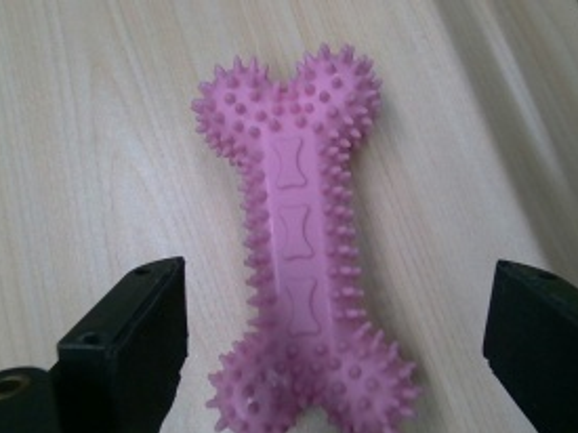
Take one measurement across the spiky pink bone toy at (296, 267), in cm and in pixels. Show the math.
Actual span ≈ 9.5 cm
Opposite edges: (274, 83), (314, 404)
Apparent span = sqrt((314 - 274)^2 + (404 - 83)^2) = 323 px
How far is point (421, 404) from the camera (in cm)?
14.3
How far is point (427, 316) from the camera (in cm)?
14.7
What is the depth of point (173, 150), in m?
0.169
